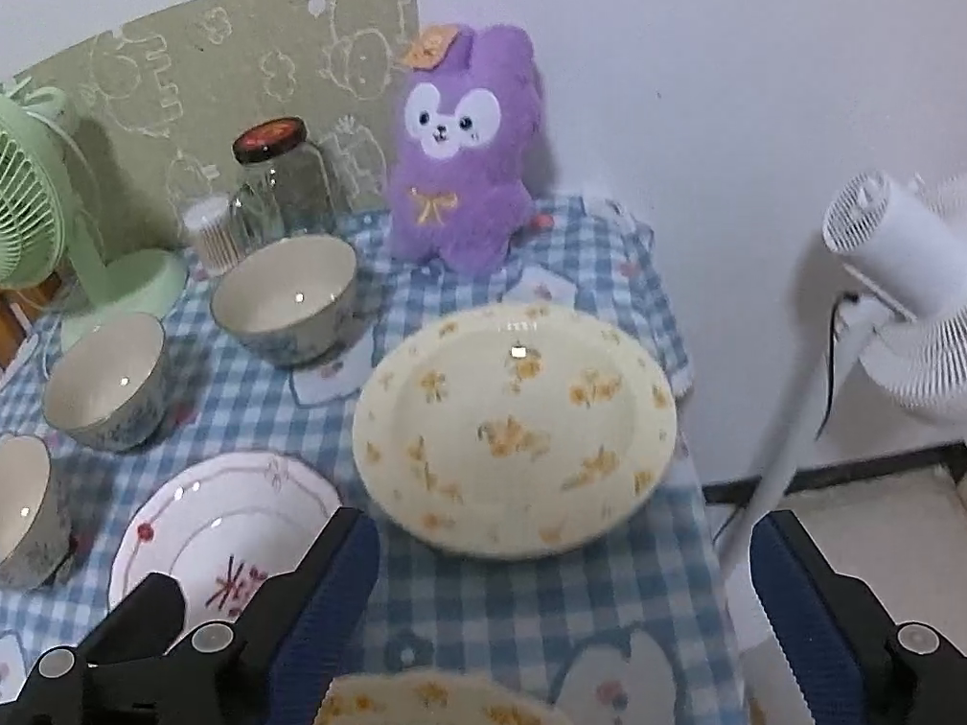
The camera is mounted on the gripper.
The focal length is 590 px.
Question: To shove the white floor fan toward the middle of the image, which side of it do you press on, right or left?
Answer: right

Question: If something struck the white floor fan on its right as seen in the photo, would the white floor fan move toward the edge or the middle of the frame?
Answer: the middle

